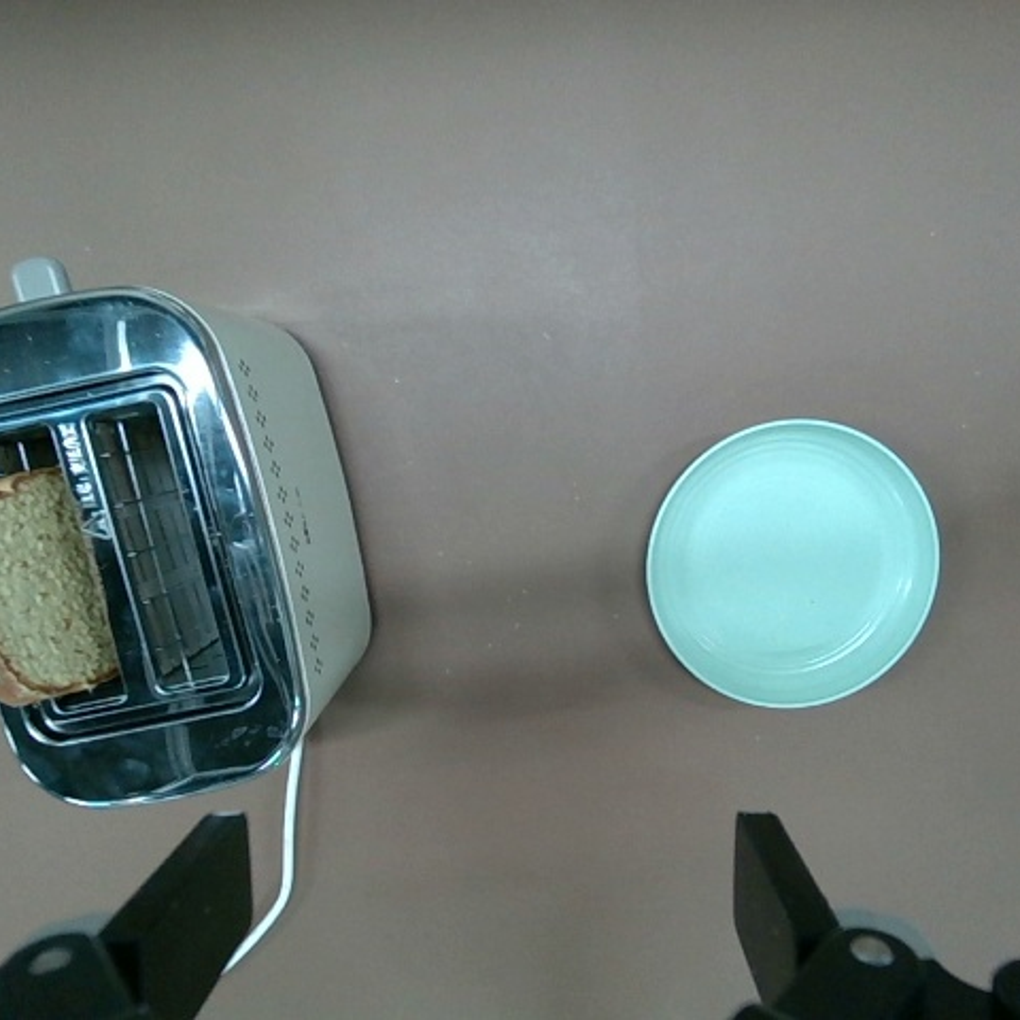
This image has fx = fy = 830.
How is the toaster positioned relative to the camera? Give its x, y, z in cm, where the axes are x right, y down, z forward. -> -17.1, -4.9, 38.1
Assuming the axes x right, y down, z forward, what is the location of the bread slice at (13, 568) in cm relative to the camera? -> -24.1, 2.2, 37.0
